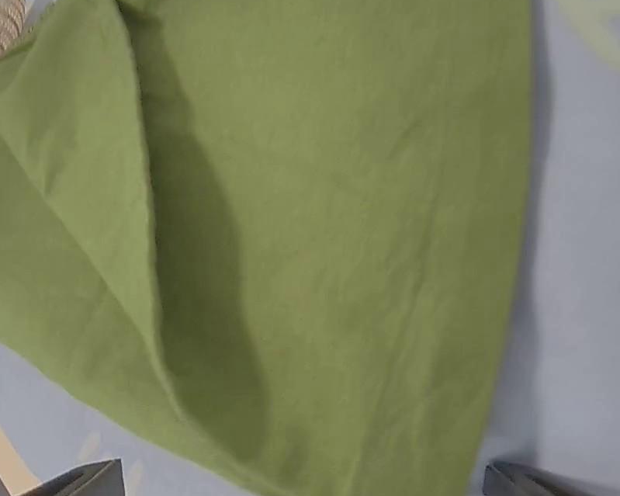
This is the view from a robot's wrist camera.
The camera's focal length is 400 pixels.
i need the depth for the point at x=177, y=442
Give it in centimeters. 11 centimeters
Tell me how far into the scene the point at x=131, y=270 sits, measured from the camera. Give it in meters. 0.14 meters
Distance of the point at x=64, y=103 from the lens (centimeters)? 21 centimeters
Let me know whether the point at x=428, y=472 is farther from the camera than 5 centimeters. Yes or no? yes
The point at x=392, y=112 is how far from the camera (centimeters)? 11 centimeters
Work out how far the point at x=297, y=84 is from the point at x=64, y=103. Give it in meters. 0.16 meters
